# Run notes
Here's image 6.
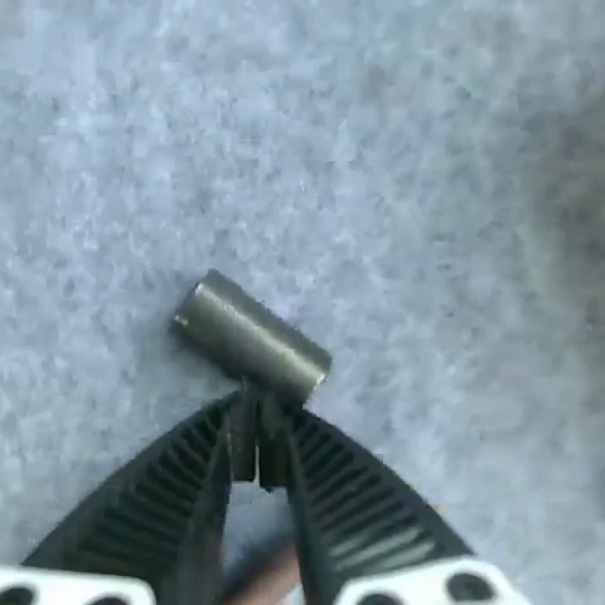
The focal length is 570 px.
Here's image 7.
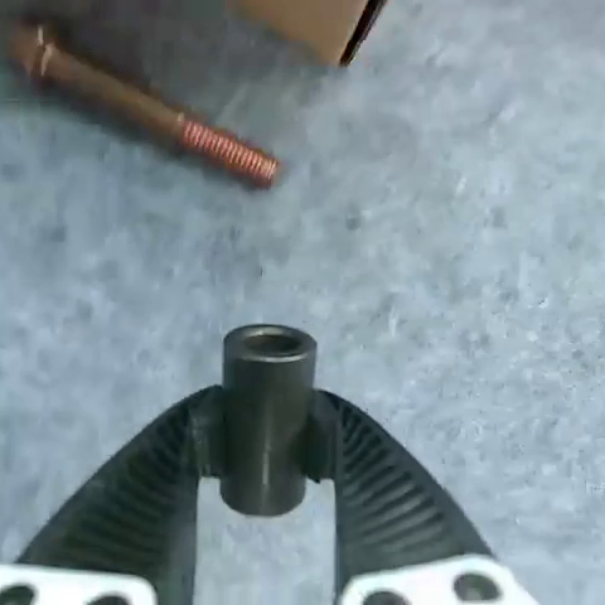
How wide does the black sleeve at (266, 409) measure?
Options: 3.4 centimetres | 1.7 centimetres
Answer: 1.7 centimetres
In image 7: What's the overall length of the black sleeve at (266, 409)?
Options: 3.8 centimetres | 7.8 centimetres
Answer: 3.8 centimetres
